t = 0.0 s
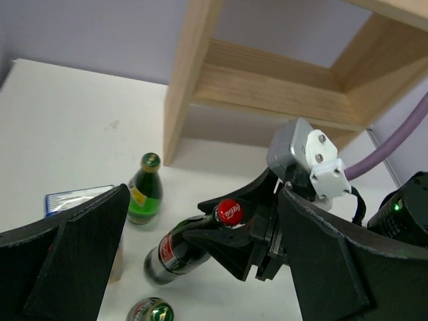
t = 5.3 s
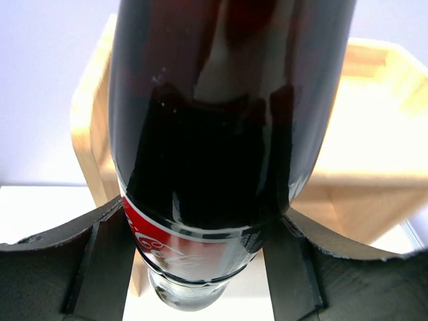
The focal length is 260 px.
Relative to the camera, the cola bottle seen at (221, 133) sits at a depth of 5.3 cm.
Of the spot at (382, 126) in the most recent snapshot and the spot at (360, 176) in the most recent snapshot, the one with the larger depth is the spot at (382, 126) in the most recent snapshot.
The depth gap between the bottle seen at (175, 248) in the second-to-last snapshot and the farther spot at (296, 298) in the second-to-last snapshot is 19.6 cm.
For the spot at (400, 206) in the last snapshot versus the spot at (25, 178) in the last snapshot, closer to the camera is the spot at (400, 206) in the last snapshot.
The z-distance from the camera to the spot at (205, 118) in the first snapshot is 72.6 cm.
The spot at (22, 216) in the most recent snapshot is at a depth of 63.4 cm.
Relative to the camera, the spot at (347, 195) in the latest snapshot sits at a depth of 46.3 cm.
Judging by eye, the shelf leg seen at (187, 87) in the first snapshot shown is 42.3 cm from the camera.
